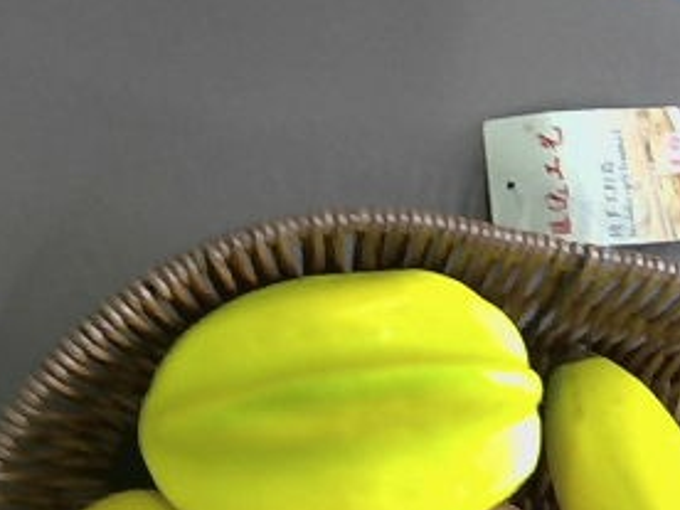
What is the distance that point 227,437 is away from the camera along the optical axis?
0.919ft

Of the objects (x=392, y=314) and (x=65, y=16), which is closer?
(x=392, y=314)

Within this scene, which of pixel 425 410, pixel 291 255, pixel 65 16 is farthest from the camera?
pixel 65 16

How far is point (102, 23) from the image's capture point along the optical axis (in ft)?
1.092

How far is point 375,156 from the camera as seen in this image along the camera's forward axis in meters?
0.349

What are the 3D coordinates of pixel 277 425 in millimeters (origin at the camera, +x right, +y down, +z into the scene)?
(-15, 41, 278)

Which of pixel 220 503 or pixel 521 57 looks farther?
pixel 521 57

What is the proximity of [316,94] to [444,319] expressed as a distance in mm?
88

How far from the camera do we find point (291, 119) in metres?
0.344

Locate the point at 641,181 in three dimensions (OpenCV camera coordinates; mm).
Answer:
(92, -23, 355)

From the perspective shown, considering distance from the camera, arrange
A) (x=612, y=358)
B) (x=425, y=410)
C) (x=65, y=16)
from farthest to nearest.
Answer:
(x=612, y=358) > (x=65, y=16) > (x=425, y=410)

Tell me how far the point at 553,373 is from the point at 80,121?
0.157 meters

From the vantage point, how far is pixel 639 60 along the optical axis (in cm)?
36.0

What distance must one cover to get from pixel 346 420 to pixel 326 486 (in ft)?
0.058

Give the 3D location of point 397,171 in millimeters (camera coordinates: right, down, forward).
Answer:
(18, -26, 350)

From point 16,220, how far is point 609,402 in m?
0.177

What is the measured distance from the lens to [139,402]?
32.3 cm

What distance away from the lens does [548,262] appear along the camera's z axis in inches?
12.37

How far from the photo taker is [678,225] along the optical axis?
0.358 meters

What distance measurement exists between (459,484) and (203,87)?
0.137 m

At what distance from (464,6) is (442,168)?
0.166 ft

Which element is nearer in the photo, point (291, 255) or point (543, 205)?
point (291, 255)

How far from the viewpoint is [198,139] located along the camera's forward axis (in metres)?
0.340
